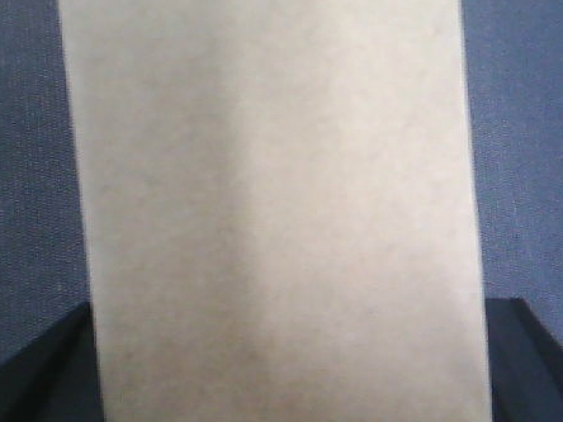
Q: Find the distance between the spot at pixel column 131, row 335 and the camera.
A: Approx. 8.1 centimetres
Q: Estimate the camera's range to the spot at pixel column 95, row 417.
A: Approx. 8.2 centimetres
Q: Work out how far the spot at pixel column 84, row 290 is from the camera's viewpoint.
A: Approx. 30.9 centimetres
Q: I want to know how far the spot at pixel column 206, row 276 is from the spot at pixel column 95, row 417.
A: Approx. 2.2 centimetres
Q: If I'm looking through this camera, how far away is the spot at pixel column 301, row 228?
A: Approx. 7.9 centimetres
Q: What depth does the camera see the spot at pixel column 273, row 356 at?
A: Approx. 8.0 centimetres
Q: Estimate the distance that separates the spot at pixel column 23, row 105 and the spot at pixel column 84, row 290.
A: Approx. 9.6 centimetres
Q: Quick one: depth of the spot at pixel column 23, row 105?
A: Approx. 31.0 centimetres
